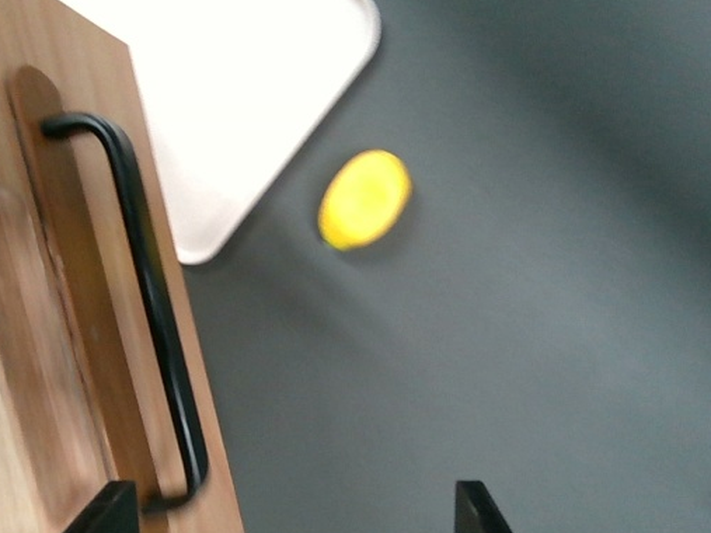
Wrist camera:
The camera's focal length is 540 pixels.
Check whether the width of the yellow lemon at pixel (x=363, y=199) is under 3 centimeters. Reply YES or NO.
NO

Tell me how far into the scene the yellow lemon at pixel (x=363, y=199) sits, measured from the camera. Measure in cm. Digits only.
41.7

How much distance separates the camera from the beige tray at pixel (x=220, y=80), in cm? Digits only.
45.4

